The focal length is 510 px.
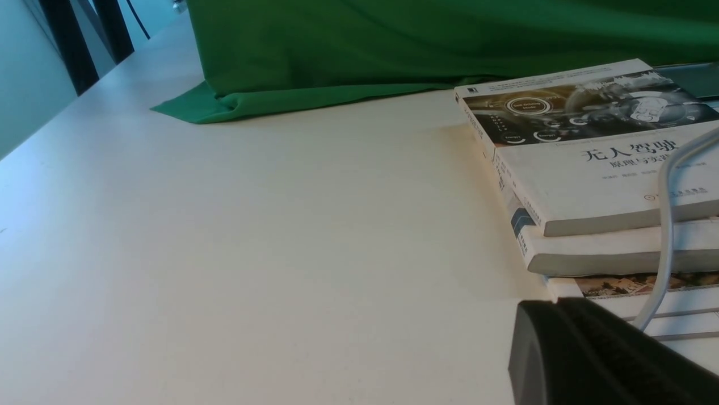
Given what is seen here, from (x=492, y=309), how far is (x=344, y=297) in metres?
0.09

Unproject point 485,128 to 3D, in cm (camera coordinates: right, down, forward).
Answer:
(9.5, -5.6, 38.8)

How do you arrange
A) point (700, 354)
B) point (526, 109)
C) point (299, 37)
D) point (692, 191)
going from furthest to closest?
point (299, 37)
point (526, 109)
point (692, 191)
point (700, 354)

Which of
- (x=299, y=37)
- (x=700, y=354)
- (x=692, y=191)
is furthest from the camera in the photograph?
(x=299, y=37)

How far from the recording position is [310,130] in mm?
508

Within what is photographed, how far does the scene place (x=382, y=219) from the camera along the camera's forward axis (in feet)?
1.22

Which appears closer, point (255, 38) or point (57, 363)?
point (57, 363)

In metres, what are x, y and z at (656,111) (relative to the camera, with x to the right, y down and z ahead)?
(0.225, -0.069, 0.390)

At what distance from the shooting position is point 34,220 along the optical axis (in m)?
0.41

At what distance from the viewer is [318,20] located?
1.651ft

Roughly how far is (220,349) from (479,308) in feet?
0.48

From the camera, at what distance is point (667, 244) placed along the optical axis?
283 mm

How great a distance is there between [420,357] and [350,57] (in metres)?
0.35

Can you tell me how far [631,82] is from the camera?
0.43 meters

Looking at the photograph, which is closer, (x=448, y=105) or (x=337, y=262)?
(x=337, y=262)

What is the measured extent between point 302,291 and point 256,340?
0.04 meters

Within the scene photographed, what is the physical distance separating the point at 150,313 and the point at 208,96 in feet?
1.03

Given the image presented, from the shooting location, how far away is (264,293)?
317mm

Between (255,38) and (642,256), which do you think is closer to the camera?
(642,256)

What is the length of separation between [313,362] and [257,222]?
14.0 centimetres

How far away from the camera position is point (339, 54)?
52.8 centimetres

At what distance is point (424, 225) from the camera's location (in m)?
0.36

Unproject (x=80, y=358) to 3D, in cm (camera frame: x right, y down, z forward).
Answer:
(-15.6, 8.7, 28.8)
